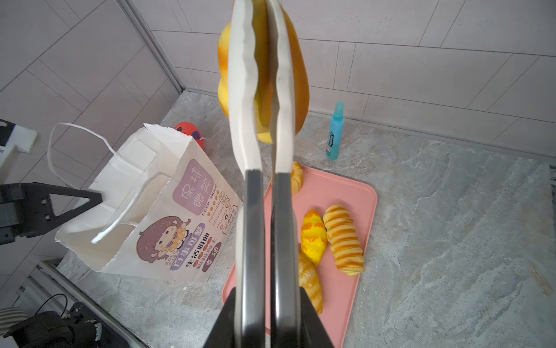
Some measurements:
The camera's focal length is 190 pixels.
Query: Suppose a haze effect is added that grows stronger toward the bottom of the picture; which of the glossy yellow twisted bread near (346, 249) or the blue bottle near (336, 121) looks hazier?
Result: the glossy yellow twisted bread
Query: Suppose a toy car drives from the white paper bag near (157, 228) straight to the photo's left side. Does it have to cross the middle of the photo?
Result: no
